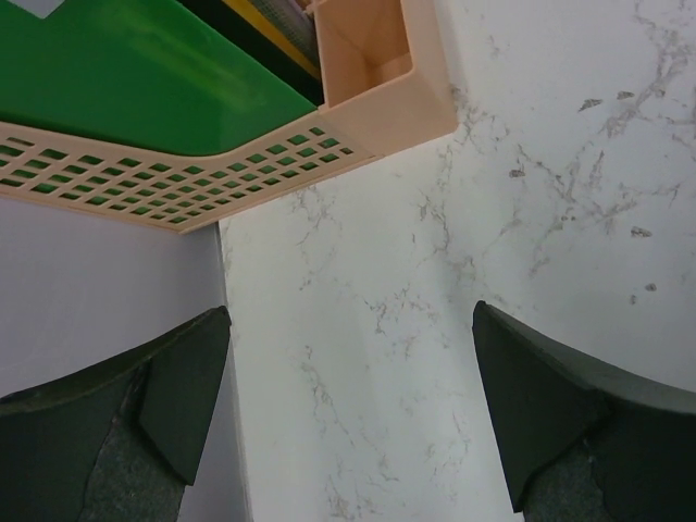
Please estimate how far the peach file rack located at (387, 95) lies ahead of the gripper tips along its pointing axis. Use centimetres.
17.2 cm.
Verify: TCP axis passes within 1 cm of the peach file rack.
No.
